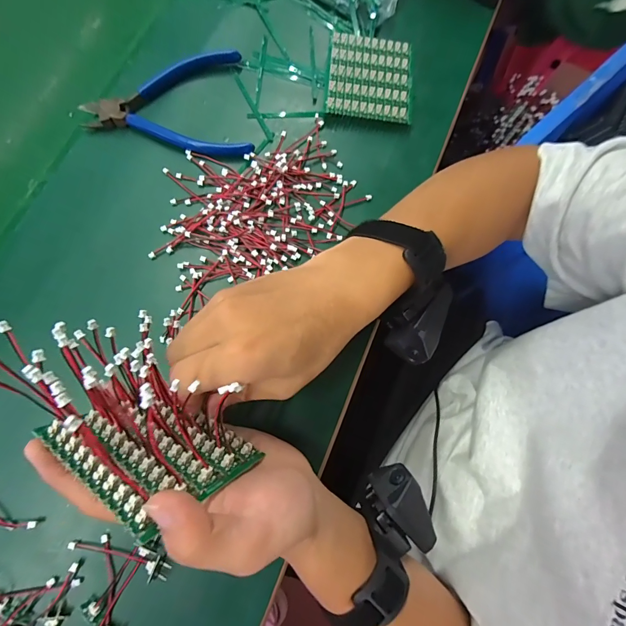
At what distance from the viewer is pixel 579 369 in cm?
27.7

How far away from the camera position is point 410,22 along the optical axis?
1.204 ft

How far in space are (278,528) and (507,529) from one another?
229mm

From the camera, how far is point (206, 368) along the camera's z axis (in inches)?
7.10

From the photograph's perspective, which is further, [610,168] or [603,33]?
[603,33]

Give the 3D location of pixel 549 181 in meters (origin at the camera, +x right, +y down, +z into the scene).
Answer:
(0.175, -0.097, 0.265)

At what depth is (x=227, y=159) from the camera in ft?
1.04

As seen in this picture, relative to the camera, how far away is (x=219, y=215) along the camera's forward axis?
11.77 inches

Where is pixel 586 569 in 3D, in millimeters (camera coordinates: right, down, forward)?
(155, 146, 204)

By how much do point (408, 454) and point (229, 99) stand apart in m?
0.39

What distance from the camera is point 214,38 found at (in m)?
0.36

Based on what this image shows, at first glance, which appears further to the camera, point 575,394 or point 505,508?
point 505,508

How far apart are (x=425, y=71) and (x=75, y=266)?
1.222 ft

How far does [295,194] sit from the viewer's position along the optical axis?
31.3 cm

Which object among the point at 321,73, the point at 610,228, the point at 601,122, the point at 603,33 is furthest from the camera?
the point at 603,33

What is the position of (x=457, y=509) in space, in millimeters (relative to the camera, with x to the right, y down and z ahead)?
(133, 182, 332)

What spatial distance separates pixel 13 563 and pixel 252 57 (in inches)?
17.69

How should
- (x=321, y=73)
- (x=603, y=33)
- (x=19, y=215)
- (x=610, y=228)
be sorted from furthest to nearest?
1. (x=603, y=33)
2. (x=321, y=73)
3. (x=19, y=215)
4. (x=610, y=228)

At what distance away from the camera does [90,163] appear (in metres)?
0.31

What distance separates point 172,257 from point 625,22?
1030 millimetres

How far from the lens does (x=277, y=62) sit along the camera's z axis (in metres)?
0.35

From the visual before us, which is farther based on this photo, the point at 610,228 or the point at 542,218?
the point at 542,218

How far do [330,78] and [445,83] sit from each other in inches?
4.79
